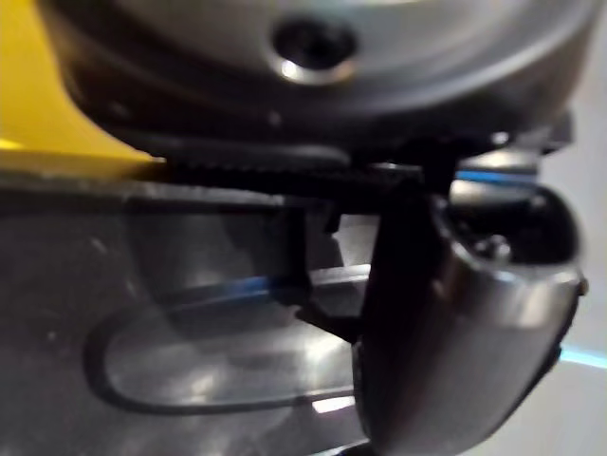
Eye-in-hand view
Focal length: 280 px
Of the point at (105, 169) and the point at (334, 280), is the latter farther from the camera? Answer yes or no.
yes

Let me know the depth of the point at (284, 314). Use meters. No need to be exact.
0.12 meters

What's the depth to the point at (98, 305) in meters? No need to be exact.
0.09 meters

